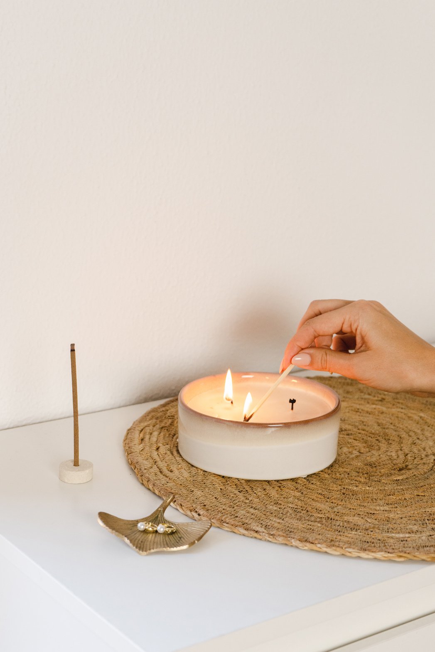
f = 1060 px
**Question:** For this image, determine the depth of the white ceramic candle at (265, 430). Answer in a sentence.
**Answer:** From the viewpoint of this photo, the white ceramic candle at (265, 430) is 103.3 centimetres away.

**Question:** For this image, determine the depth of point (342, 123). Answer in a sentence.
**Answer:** From the viewpoint of this photo, point (342, 123) is 141.5 centimetres away.

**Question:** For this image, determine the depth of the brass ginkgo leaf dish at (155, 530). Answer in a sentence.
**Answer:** From the viewpoint of this photo, the brass ginkgo leaf dish at (155, 530) is 95.1 centimetres away.

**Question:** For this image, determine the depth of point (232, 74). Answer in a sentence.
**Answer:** From the viewpoint of this photo, point (232, 74) is 128.1 centimetres away.

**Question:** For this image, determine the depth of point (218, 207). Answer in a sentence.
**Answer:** From the viewpoint of this photo, point (218, 207) is 131.1 centimetres away.

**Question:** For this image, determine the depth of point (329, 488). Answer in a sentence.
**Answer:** From the viewpoint of this photo, point (329, 488) is 104.7 centimetres away.

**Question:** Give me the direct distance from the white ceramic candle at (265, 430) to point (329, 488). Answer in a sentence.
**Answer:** The real-world distance between the white ceramic candle at (265, 430) and point (329, 488) is approximately 8.8 centimetres.

